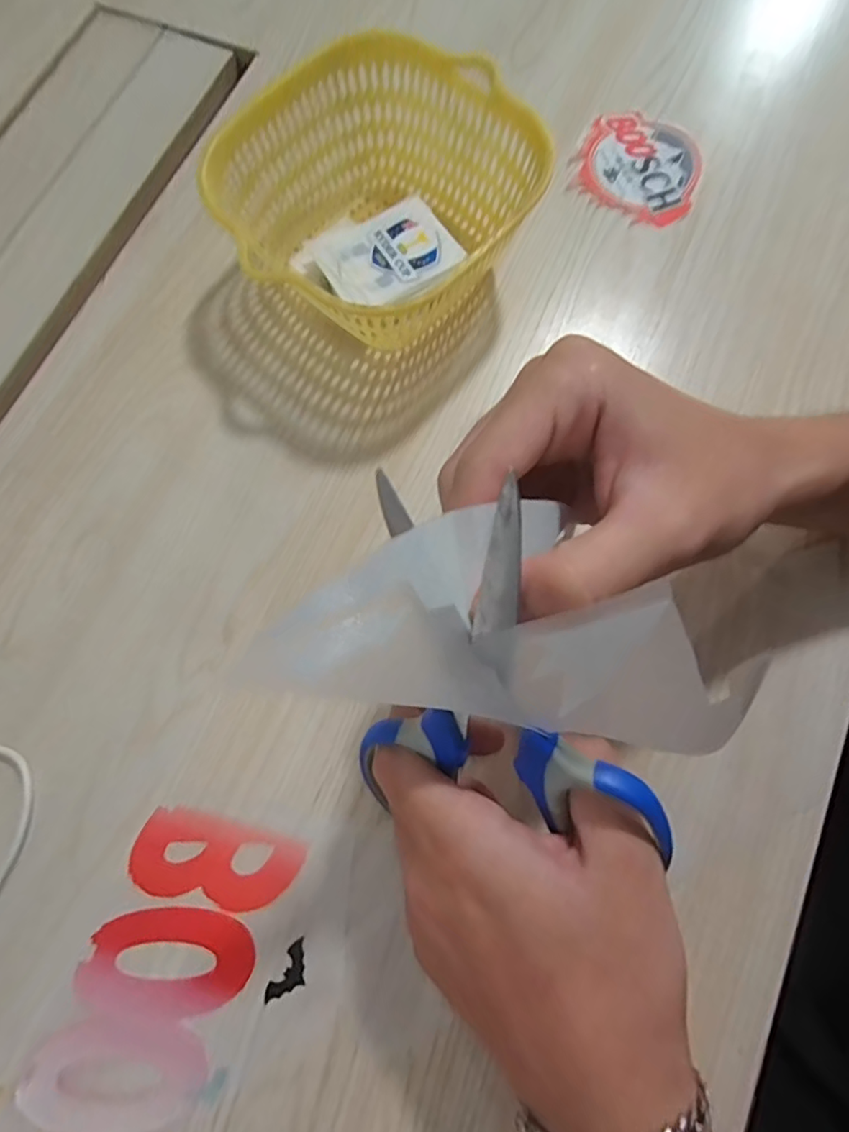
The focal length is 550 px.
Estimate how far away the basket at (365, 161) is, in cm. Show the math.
Endpoints: (260, 282), (486, 58)
True span ~ 19.0 cm
Apparent span = sqrt((486 - 260)**2 + (282 - 58)**2) = 318 px
Distance from the camera = focal length * true span / apparent span = 550 * 19.0 / 318 = 32.9 cm
